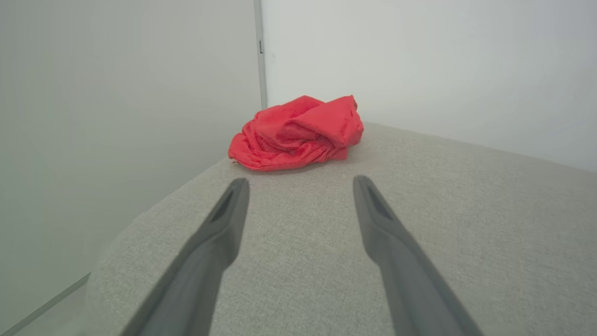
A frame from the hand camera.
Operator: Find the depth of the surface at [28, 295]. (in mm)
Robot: The surface at [28, 295] sits about 461mm away.
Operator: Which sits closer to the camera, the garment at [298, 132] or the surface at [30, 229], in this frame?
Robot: Going with the garment at [298, 132].
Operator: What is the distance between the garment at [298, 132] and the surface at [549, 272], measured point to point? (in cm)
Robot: 30.4cm
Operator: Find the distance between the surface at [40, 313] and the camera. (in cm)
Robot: 48.3cm from the camera.
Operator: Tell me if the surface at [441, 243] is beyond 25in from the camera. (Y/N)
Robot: N
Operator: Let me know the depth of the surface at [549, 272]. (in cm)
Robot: Looks like 21.7cm.
